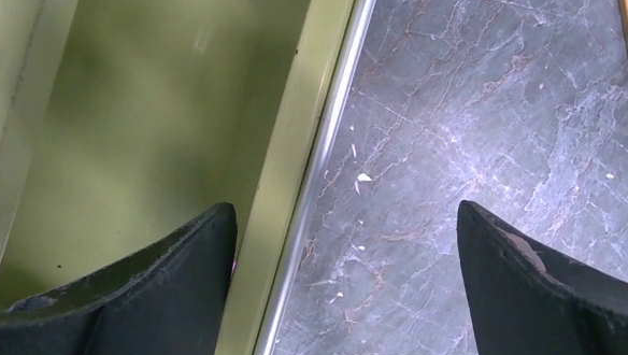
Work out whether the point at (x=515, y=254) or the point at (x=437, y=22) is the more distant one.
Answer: point at (x=437, y=22)
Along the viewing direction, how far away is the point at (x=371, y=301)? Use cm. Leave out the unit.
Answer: 28.6
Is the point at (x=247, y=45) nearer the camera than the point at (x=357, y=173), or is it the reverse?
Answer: point at (x=247, y=45)
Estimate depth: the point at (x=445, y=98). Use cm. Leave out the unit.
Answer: 27.0
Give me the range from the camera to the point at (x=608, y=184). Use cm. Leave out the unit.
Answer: 28.1
